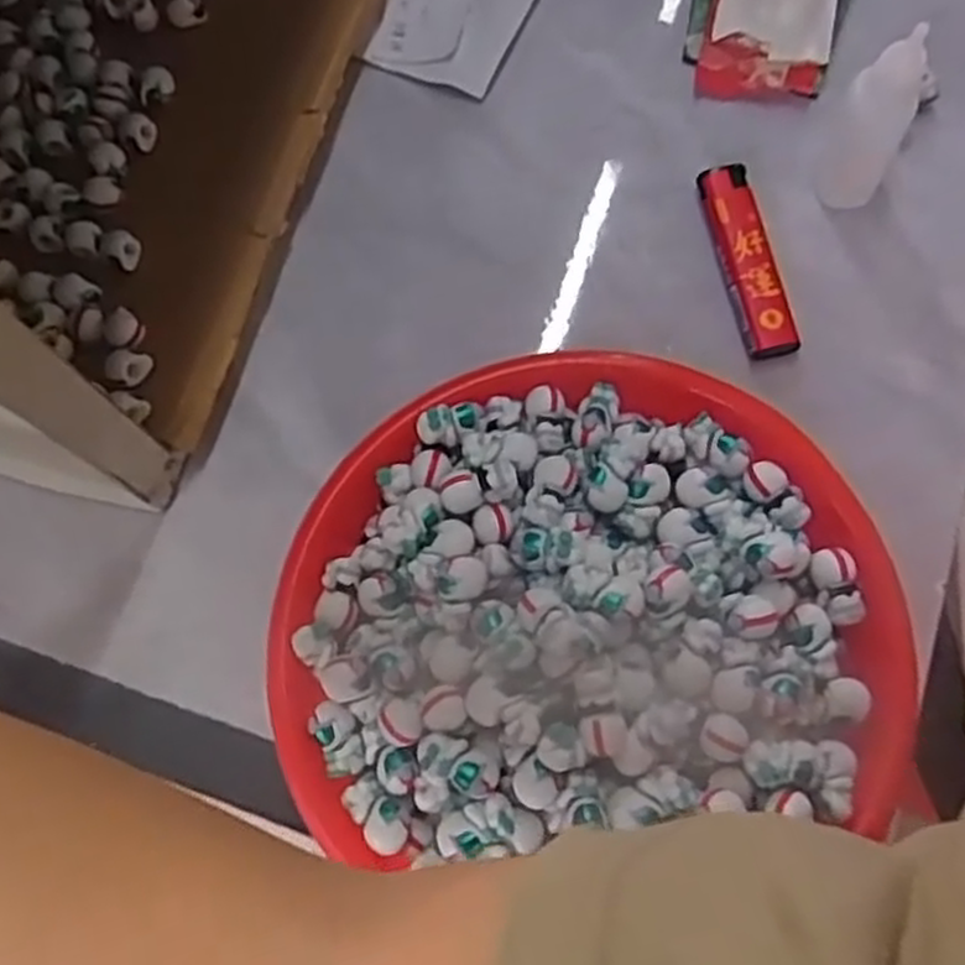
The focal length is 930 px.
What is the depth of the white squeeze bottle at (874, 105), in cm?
33.2
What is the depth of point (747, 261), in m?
0.345
